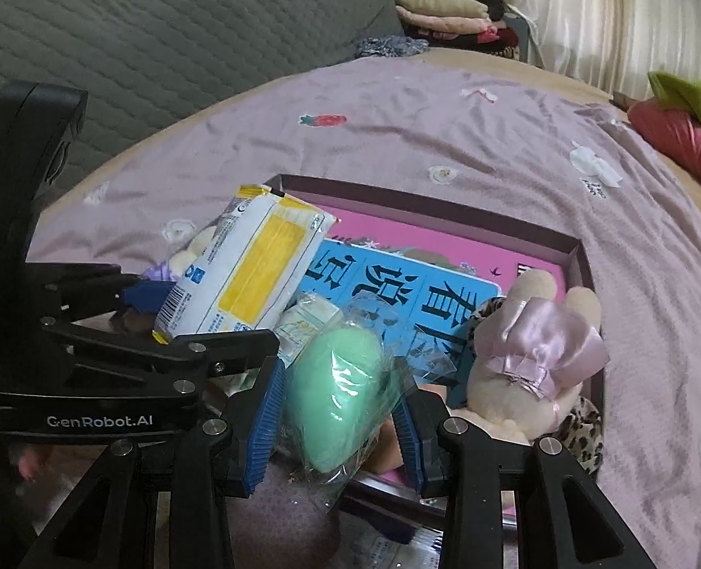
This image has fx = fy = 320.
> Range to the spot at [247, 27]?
approx. 0.620 m
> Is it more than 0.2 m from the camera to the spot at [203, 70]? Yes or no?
yes
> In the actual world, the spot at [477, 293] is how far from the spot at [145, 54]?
approx. 0.747 m
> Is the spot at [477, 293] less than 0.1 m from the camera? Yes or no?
no
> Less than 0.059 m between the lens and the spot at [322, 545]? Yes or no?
no
